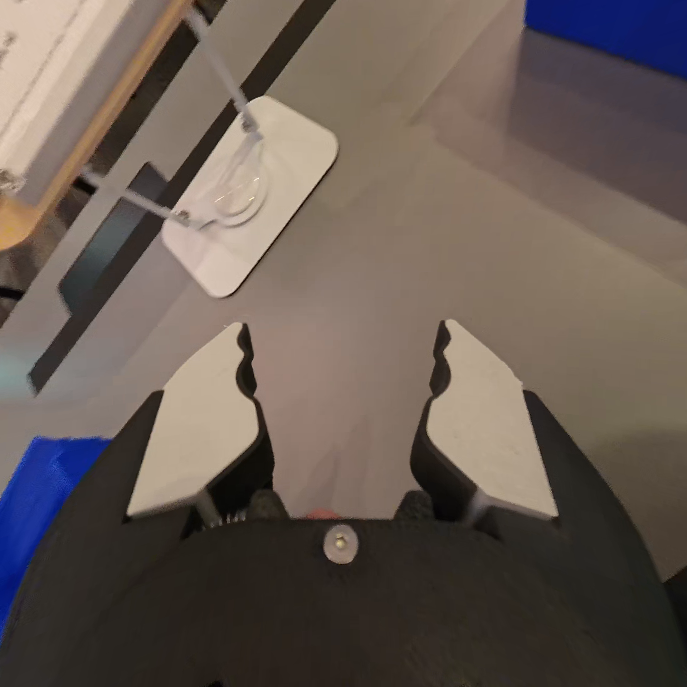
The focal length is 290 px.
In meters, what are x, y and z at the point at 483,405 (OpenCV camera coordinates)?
(0.039, 0.017, 0.081)

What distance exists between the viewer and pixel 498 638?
39 mm

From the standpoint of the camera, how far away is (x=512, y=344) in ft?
0.748

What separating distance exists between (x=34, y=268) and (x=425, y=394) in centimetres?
264.7

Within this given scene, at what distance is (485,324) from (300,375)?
17.6 centimetres

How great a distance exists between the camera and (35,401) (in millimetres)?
444

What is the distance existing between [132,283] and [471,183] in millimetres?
437

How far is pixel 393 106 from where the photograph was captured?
296 millimetres

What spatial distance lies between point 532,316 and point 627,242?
0.082 meters

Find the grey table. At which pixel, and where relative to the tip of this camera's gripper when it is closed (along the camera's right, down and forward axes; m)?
(445, 241), offset (0.091, -0.081, 0.115)

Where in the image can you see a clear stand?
(249, 193)

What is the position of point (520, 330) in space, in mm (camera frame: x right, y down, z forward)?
(139, -10, 227)

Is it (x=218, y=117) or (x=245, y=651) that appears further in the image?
(x=218, y=117)

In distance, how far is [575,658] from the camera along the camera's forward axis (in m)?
0.038

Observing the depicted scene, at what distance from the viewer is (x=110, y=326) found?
0.407 m

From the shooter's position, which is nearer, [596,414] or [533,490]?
[533,490]

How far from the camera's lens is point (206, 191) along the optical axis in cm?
36.7

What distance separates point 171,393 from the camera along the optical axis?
85 millimetres

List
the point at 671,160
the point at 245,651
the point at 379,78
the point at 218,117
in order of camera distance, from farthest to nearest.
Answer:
1. the point at 218,117
2. the point at 379,78
3. the point at 671,160
4. the point at 245,651
